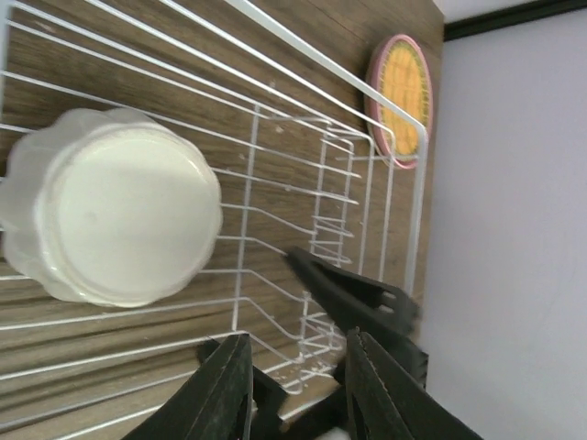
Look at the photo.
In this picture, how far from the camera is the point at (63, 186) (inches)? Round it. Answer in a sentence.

It's roughly 8 inches from the lens.

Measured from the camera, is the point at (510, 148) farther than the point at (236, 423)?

yep

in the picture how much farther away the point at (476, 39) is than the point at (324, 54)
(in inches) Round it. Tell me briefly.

12 inches farther.

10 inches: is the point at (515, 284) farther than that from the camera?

yep

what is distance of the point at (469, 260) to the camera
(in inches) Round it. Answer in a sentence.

That's 30 inches.

